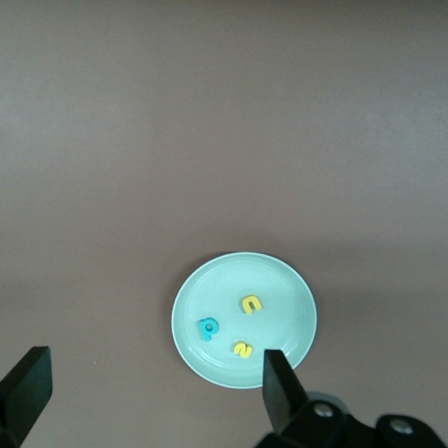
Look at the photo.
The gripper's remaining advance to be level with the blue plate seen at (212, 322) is 331 mm.
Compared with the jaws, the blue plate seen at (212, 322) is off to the right.
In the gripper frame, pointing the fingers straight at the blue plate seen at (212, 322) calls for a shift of 53 mm to the right and 115 mm down.
